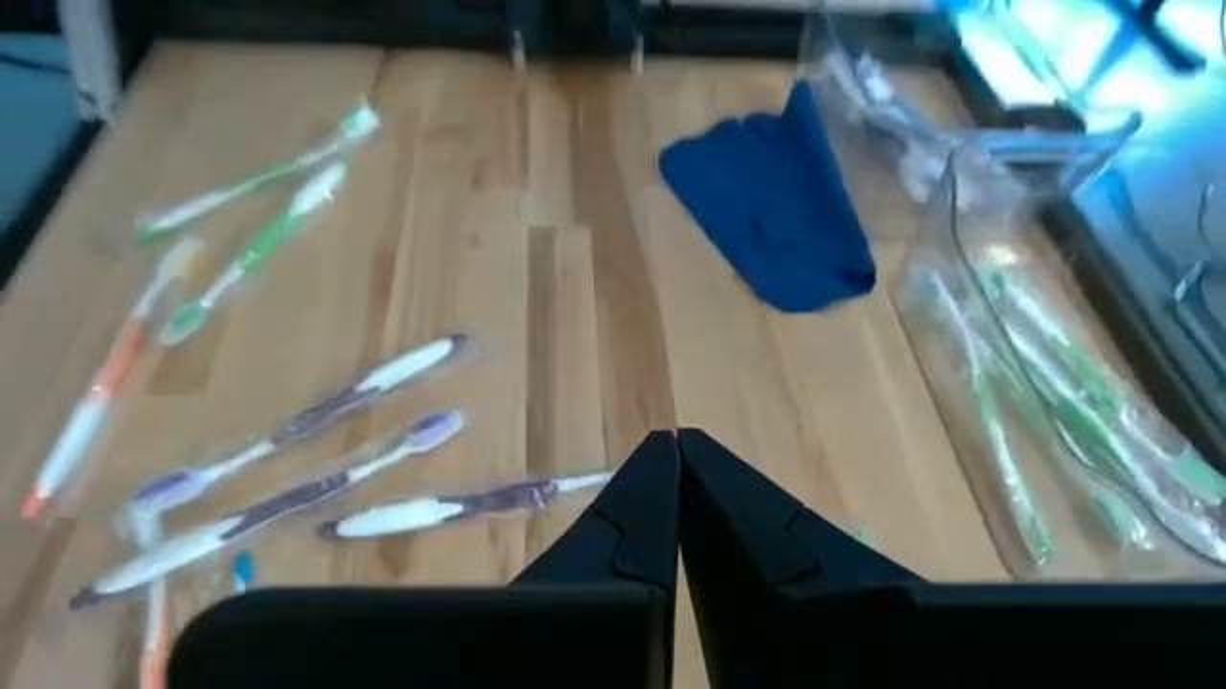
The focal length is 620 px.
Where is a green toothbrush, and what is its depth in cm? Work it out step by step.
Location: (320, 184)
Endpoints: (162, 344), (344, 165)
Size in the image = √((344 - 162)² + (344 - 165)²) = 255 px
Actual size ≈ 17.0 cm
Distance = focal length × actual size / size in the image = 620 × 17.0 / 255 = 41.3 cm
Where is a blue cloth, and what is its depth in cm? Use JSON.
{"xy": [751, 173], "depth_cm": 49.2}
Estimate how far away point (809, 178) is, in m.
0.483
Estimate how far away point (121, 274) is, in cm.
38.5
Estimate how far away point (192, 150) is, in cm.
45.4
